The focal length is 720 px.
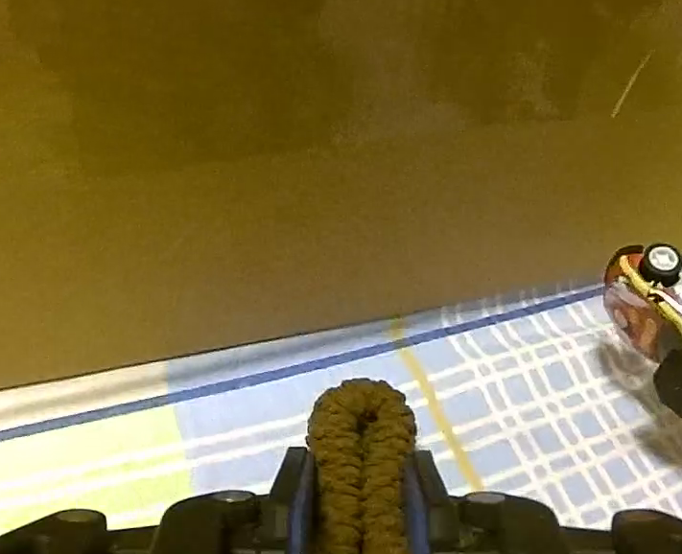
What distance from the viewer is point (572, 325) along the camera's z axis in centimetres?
21.5

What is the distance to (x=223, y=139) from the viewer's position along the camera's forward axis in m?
0.14

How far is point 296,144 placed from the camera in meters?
0.15

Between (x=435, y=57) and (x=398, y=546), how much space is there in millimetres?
99

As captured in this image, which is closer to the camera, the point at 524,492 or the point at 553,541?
the point at 553,541

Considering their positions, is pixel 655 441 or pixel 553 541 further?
pixel 655 441

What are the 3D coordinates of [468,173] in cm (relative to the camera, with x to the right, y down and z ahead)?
(3.1, -2.5, 17.3)

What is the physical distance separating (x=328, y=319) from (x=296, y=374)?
18mm

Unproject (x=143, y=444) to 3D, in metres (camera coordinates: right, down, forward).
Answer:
(-0.051, 0.043, 0.177)

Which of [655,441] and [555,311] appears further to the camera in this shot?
[555,311]

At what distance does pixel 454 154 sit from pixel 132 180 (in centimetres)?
7.4

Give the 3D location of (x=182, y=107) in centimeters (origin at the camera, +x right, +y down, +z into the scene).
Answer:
(-3.1, -3.3, 13.6)

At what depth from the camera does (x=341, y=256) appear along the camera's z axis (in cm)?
18.3

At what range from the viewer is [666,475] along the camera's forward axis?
0.585 feet

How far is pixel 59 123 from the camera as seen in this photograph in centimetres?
12.9

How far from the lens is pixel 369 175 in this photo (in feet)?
0.54

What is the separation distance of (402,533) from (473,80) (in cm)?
9.6

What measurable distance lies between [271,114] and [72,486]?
0.341 ft

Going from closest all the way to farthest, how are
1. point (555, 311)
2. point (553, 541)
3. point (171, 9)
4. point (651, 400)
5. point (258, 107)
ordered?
point (553, 541), point (171, 9), point (258, 107), point (651, 400), point (555, 311)

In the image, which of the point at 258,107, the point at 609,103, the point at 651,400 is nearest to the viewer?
the point at 258,107

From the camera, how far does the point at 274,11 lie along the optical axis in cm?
12.6

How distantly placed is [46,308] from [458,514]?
0.368 ft

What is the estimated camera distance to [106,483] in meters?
0.17
